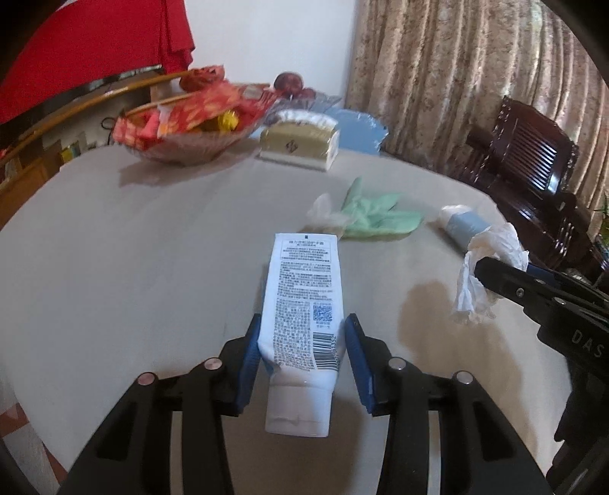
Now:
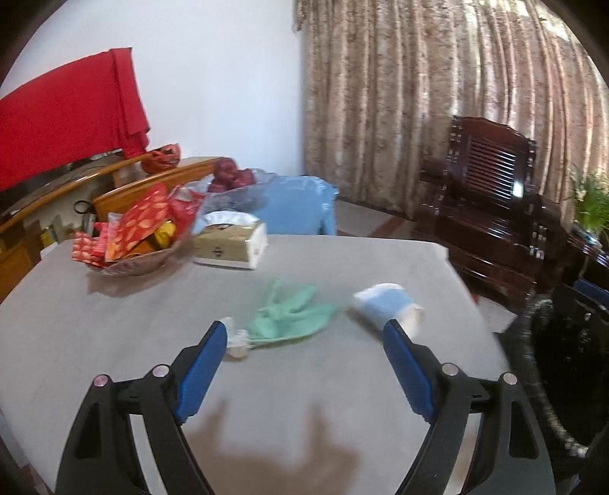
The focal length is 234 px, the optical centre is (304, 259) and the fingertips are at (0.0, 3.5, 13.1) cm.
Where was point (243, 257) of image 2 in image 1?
[321, 156]
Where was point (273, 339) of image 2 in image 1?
[369, 229]
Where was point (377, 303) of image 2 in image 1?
[465, 218]
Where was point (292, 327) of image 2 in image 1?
[386, 222]
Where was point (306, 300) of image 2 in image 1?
[392, 204]
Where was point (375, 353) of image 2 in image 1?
[460, 267]
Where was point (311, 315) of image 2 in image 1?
[403, 217]
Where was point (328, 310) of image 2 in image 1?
[418, 215]
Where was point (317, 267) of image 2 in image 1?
[392, 181]
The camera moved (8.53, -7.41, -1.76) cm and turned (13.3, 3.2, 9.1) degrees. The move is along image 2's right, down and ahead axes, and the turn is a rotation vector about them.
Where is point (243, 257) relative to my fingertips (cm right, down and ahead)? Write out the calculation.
Match in image 1: (321, 156)
Lens distortion: small
With the camera's turn undone = (321, 156) rotated by (-13.3, -3.2, -9.1) degrees = (296, 215)
Shift in x = 296 - 243 = 53 px
Pixels from centre = 296 - 304 = -8 px
Depth = (focal length · move right - pixels from centre · move ahead) / shift = (234 · 8.53 - (-8) · (-1.76)) / 53 = (1996.02 - 14.08) / 53 = 1981.94 / 53 = 37.4 cm
Right of the camera ≈ -10.0 cm
Down from the camera ≈ -0.2 cm
Offset = (right, down, depth) - fingertips = (-10.0, -0.2, 37.4) - (0.0, 3.5, 13.1) = (-10.0, -3.7, 24.3) cm
Between the fingers? no
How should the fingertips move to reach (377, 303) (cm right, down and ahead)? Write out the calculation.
Match in image 1: (465, 218)
Lens distortion: too large to triangulate
Depth ≈ 26.4 cm
Right of the camera ≈ 8.6 cm
Down from the camera ≈ 5.3 cm
Offset = (right, down, depth) - fingertips = (8.6, 5.3, 26.4) - (0.0, 3.5, 13.1) = (8.6, 1.8, 13.3) cm
Between the fingers? no
